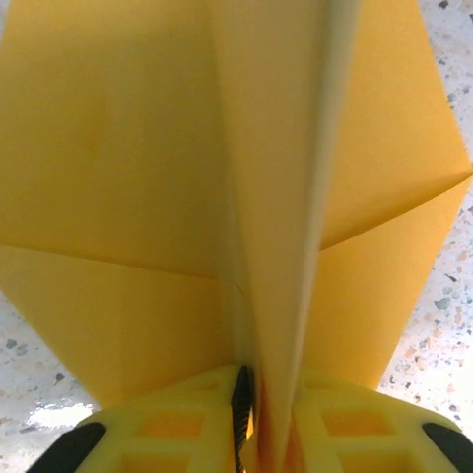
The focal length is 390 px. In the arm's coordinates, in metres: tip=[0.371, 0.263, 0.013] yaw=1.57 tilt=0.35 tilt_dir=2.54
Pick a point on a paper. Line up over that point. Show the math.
Paper: at (173, 152)
Spot straight below the gripper: (261, 383)
Error right in the picture ≈ -0.019 m
Error up in the picture ≈ 0.055 m
Picture right, in the arm's axes = (cos(yaw), sin(yaw)) = (cos(1.57), sin(1.57)) = (0.001, 1.000)
Picture up, in the arm's axes = (-sin(yaw), cos(yaw)) = (-1.000, 0.001)
Move = error right × picture right + error up × picture up = -0.019 × (0.001, 1.000) + 0.055 × (-1.000, 0.001) = (-0.055, -0.019) m
New position = tip + move = (0.371, 0.263) + (-0.055, -0.019) = (0.316, 0.244) m
Length of the move = √((-0.055)² + (-0.019)²) = 0.058 m
Lined up already (within 0.02 m)? 0.058 ≥ 0.02, so no
